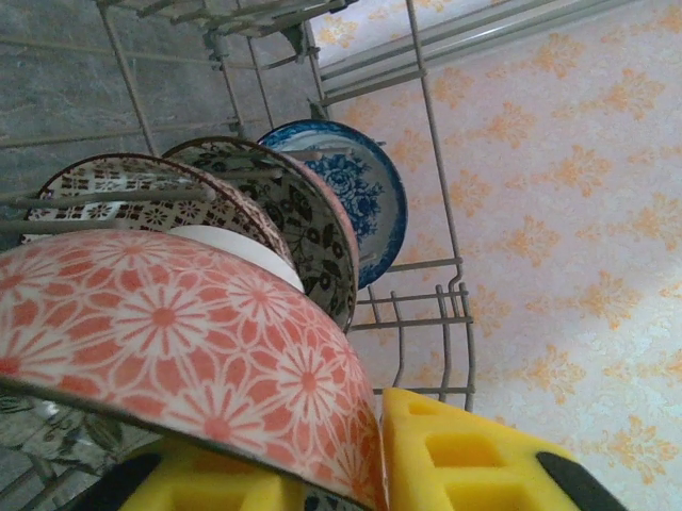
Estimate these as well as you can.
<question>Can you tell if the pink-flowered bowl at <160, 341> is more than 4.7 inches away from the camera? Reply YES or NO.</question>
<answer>NO</answer>
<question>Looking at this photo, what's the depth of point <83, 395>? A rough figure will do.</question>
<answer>2 inches</answer>
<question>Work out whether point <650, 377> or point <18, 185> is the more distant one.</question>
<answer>Point <650, 377></answer>
